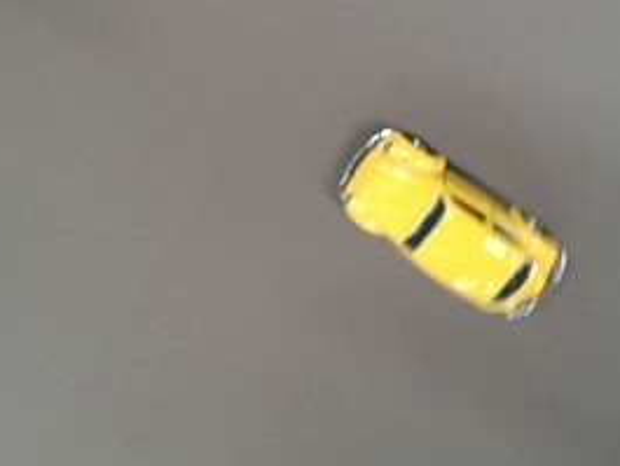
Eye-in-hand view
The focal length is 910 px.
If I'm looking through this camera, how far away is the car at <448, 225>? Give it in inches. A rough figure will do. about 16 inches
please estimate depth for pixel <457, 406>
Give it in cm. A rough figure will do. about 48 centimeters
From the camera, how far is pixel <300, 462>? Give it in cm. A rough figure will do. about 50 centimeters
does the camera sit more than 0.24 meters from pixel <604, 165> yes
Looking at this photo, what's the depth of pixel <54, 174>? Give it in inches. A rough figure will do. about 18 inches
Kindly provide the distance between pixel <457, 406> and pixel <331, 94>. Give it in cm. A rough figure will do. about 18 centimeters
